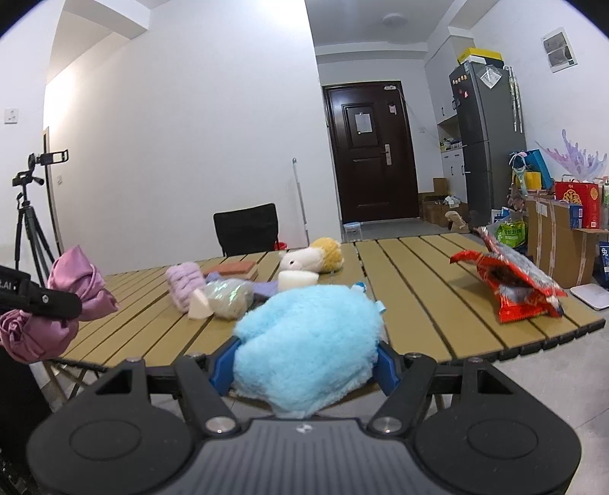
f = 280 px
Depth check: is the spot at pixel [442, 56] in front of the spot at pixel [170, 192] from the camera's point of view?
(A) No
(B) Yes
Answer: A
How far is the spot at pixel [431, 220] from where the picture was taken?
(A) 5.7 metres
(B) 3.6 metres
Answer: B
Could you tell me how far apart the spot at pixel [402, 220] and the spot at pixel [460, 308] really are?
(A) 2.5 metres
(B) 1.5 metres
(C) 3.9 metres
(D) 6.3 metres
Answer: C
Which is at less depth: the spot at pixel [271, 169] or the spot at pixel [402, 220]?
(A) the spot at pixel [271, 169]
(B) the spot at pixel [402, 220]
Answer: A
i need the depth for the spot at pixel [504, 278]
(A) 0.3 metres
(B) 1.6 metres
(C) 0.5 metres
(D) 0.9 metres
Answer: A
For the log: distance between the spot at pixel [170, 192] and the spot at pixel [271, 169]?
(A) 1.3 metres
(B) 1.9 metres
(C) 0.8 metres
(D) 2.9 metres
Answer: C
